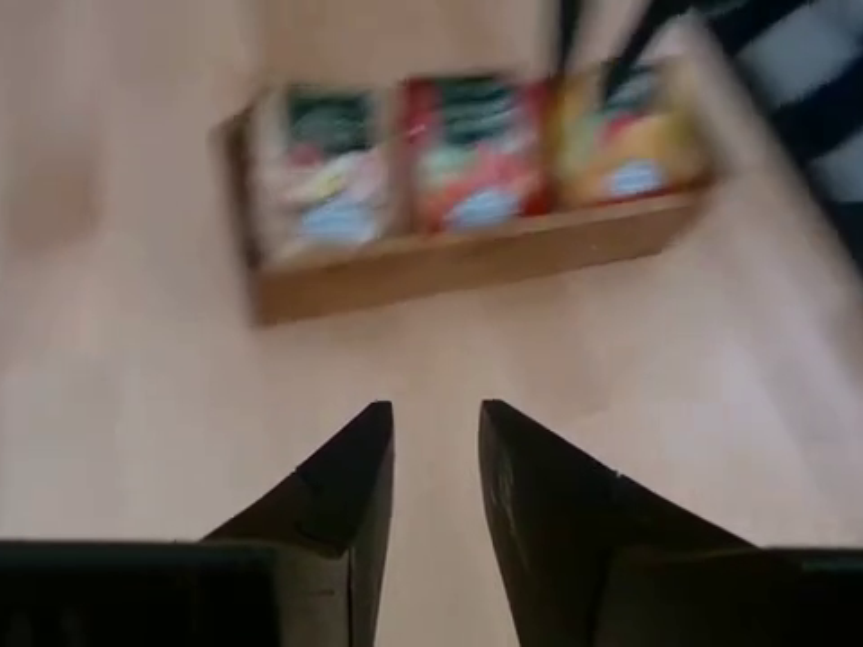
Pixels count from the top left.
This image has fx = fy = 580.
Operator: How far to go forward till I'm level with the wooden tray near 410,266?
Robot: 171 millimeters
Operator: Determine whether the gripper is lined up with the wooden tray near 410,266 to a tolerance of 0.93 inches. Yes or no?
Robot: yes
